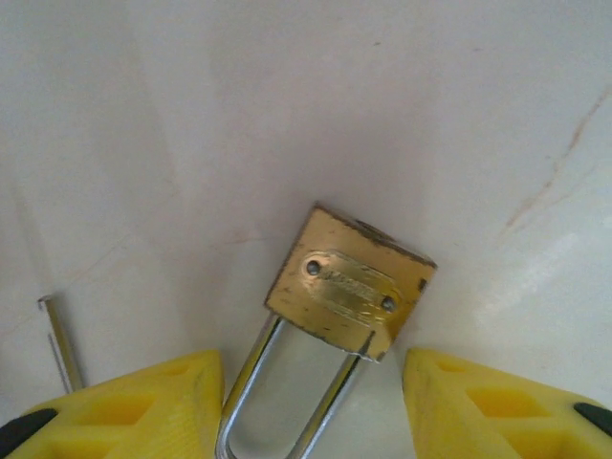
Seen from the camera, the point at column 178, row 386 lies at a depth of 7.2 cm.
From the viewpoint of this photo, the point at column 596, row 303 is 8.9 cm away.
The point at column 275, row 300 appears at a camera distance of 8.1 cm.
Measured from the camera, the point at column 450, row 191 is 8.6 cm away.
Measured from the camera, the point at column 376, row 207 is 8.8 cm away.
